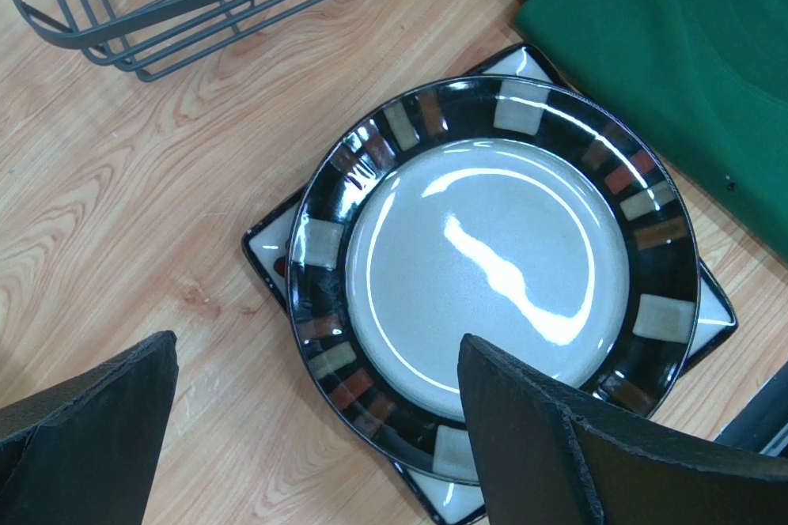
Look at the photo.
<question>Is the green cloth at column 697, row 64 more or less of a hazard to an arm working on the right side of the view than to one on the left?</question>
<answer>more</answer>
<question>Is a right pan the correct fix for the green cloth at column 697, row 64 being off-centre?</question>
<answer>yes</answer>
